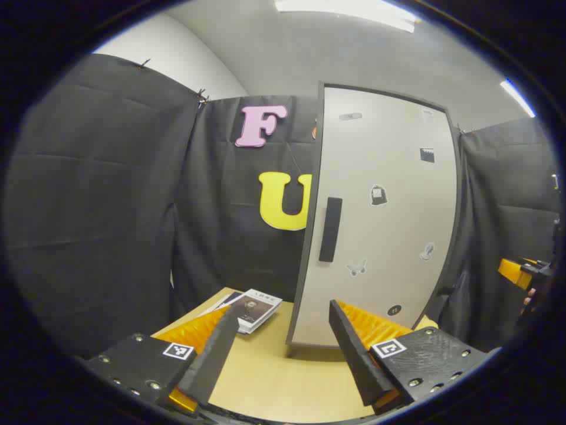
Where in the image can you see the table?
(270,378)

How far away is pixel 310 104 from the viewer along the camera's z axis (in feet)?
3.459

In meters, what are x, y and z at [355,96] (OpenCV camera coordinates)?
(0.192, -0.350, 0.385)

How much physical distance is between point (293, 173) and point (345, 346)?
3.344 ft

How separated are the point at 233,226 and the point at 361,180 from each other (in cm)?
84.3

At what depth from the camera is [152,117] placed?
82.6cm

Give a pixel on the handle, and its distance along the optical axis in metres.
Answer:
[329,229], 0.383 metres

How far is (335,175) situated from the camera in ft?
1.325

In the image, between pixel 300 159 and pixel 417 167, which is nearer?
pixel 417 167

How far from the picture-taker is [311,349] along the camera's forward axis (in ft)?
1.856

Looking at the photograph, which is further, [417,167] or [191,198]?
[191,198]

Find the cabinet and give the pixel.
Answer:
[377,219]

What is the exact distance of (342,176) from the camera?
1.318 ft

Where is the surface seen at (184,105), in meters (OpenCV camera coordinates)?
(-0.722, -0.899, 1.040)

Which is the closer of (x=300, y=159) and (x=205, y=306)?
(x=205, y=306)

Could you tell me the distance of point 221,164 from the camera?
1.095 meters

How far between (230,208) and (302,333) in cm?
84.7

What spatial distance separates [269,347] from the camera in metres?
0.566

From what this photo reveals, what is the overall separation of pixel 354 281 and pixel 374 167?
12.27 inches

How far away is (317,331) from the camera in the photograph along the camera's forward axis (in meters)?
0.433
